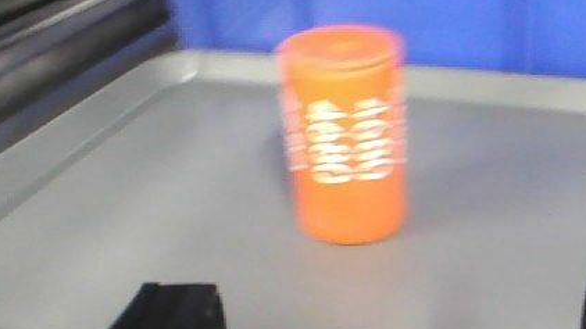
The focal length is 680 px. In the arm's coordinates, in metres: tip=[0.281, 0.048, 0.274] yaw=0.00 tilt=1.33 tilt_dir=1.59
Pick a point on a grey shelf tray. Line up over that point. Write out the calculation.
Grey shelf tray: pixel (574, 217)
Spot straight below the gripper: below the picture
Offset right in the picture ~ 0.076 m
Offset up in the picture ~ 0.152 m
Picture right, in the arm's axes = (cos(yaw), sin(yaw)) = (cos(0.00), sin(0.00)) = (1.000, 0.000)
Picture up, in the arm's axes = (-sin(yaw), cos(yaw)) = (0.000, 1.000)
Move = offset right * picture right + offset up * picture up = 0.076 * (1.000, 0.000) + 0.152 * (0.000, 1.000) = (0.076, 0.152) m
Goal = tip + move = (0.281, 0.048) + (0.076, 0.152) = (0.357, 0.200) m
Length of the move = sqrt(0.076**2 + 0.152**2) = 0.170 m
Lined up already (within 0.02 m)? 0.170 >= 0.02, so no
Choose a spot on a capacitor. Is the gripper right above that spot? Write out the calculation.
Capacitor: pixel (345, 136)
Spot straight below the gripper: below the picture
Offset right in the picture ~ -0.021 m
Offset up in the picture ~ 0.138 m
Picture right, in the arm's axes = (cos(yaw), sin(yaw)) = (cos(0.00), sin(0.00)) = (1.000, 0.000)
Picture up, in the arm's axes = (-sin(yaw), cos(yaw)) = (0.000, 1.000)
Move = offset right * picture right + offset up * picture up = -0.021 * (1.000, 0.000) + 0.138 * (0.000, 1.000) = (-0.021, 0.138) m
Goal = tip + move = (0.281, 0.048) + (-0.021, 0.138) = (0.260, 0.186) m
Length of the move = sqrt((-0.021)**2 + 0.138**2) = 0.140 m
Lined up (within 0.02 m)? 0.140 >= 0.02, so no
